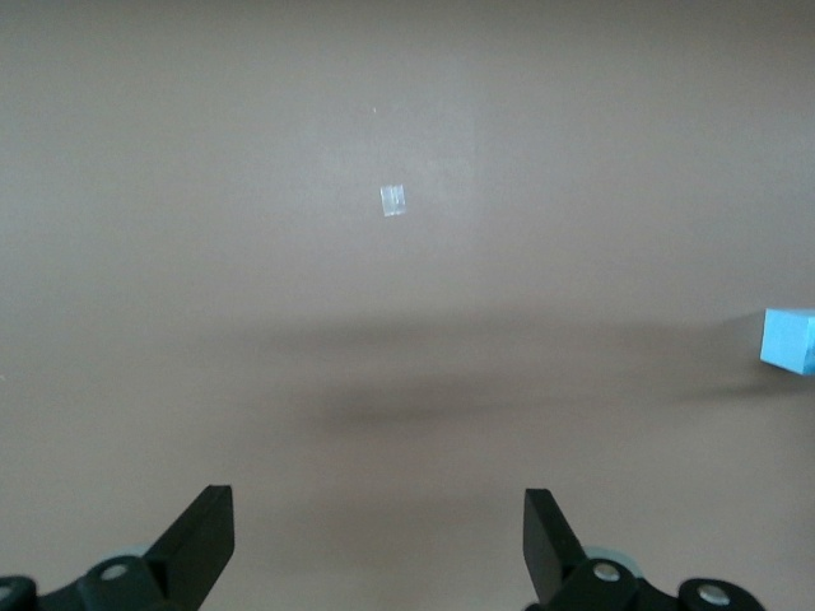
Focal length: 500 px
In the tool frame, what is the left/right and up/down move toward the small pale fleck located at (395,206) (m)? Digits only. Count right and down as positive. [-0.01, -0.14]
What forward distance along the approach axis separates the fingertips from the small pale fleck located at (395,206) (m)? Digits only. 0.37
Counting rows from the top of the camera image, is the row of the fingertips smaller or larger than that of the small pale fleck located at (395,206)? larger
